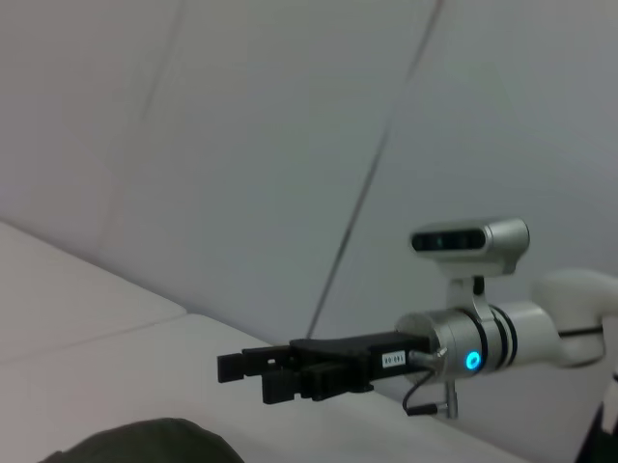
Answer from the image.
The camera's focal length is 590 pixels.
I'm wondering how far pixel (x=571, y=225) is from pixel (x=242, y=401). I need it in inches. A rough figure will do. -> ~18 in.
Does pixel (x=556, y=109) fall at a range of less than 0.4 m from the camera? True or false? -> False.
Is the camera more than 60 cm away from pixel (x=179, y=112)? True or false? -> True.
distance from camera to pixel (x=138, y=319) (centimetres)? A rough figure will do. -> ~77 cm.
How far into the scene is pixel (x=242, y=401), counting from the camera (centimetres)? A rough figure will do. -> ~63 cm.
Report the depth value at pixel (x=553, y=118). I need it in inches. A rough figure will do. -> ~29 in.
